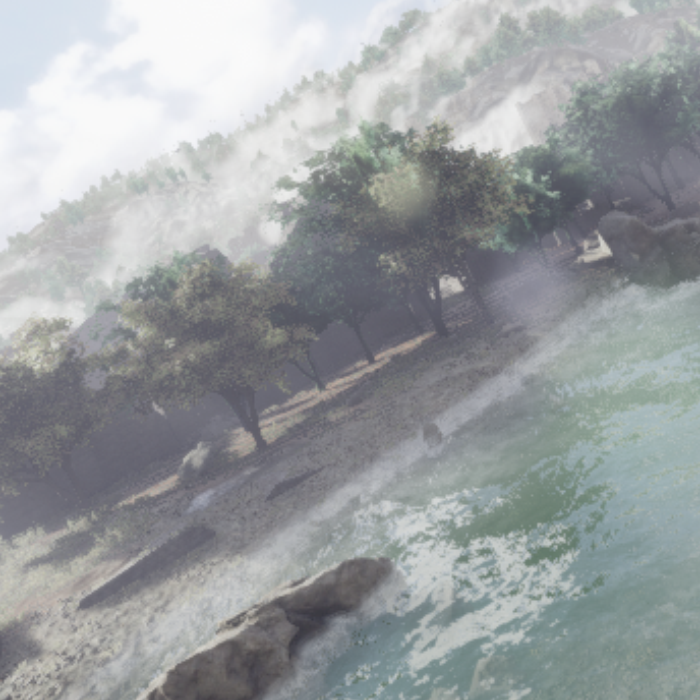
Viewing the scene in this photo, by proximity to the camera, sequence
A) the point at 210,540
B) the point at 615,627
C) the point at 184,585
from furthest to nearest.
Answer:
the point at 210,540
the point at 184,585
the point at 615,627

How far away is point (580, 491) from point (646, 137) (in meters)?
34.3

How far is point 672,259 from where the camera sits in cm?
3516

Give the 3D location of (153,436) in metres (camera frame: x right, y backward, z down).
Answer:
(-10.70, -41.01, 4.46)

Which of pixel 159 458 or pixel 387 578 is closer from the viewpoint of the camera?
pixel 387 578

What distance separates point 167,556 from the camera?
2327 centimetres

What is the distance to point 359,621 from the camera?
15.7 meters

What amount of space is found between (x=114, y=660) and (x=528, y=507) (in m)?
11.3

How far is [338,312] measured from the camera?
3844cm

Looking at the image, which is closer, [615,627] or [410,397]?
[615,627]

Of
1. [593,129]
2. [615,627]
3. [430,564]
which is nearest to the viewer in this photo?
[615,627]

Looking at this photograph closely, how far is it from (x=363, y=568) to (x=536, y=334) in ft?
60.6

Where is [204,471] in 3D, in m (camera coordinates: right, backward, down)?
(-5.91, -30.89, 4.87)

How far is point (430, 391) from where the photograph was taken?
2879 cm

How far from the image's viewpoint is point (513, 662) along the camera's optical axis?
12.8 meters

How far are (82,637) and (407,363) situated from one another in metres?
17.6

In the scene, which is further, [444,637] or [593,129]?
[593,129]

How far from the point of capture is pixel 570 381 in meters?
24.8

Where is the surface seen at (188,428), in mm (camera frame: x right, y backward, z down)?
(-9011, -41717, 4147)

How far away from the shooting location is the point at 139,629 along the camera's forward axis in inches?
806

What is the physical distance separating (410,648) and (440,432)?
33.3ft

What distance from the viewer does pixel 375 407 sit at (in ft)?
96.2

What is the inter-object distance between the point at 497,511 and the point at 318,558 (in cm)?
538
